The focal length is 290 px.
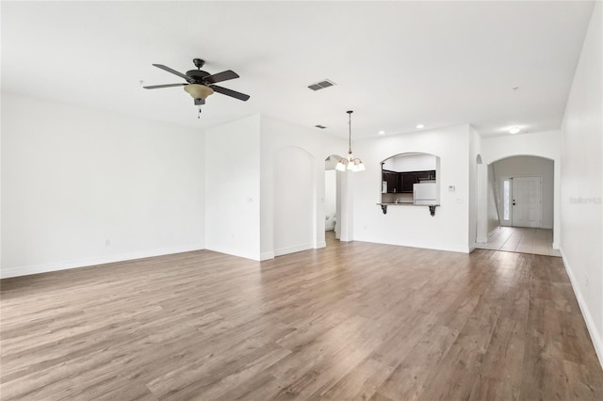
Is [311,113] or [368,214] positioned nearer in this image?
[311,113]

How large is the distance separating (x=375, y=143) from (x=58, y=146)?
6.98 metres

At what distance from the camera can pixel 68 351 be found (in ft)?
7.92

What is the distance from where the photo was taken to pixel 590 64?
275 cm

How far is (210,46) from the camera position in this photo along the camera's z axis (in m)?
3.08

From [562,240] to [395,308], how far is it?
4.98 meters

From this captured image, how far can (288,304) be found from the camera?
3439 millimetres

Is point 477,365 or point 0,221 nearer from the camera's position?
point 477,365

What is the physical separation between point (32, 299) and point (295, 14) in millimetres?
4571

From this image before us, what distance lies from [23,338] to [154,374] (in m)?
1.59

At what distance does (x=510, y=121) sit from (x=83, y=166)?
28.3 ft

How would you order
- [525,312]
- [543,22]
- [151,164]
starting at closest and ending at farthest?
[543,22] → [525,312] → [151,164]

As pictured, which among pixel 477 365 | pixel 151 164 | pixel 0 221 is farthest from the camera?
pixel 151 164

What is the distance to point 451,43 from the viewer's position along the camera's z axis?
3008mm

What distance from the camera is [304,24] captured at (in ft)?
8.84

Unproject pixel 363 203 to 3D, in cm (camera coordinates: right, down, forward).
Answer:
(176, 9, 817)

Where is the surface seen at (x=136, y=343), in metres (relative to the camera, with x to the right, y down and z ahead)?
(-1.47, 1.27, 2.55)

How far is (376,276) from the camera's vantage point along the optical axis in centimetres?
462

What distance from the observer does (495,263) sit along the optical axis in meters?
5.55

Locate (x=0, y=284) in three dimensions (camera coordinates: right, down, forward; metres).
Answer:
(-4.47, 1.25, 4.25)

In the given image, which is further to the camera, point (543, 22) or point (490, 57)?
point (490, 57)

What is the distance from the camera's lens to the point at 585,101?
3.07 metres

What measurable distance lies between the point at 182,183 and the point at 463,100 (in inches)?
236
